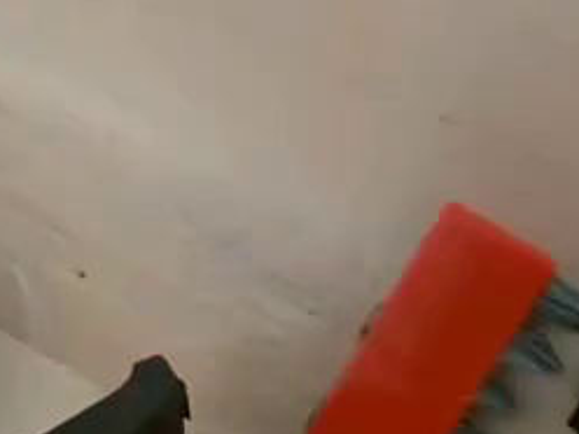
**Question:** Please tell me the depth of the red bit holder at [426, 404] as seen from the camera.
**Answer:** Roughly 10 cm.

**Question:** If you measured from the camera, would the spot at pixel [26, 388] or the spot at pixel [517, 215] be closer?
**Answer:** The spot at pixel [517, 215].

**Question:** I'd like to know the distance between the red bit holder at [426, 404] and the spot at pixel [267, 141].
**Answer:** Roughly 5 cm.

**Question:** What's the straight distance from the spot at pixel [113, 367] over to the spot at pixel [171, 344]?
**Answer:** Roughly 1 cm.

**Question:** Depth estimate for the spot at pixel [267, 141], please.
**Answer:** Roughly 12 cm.

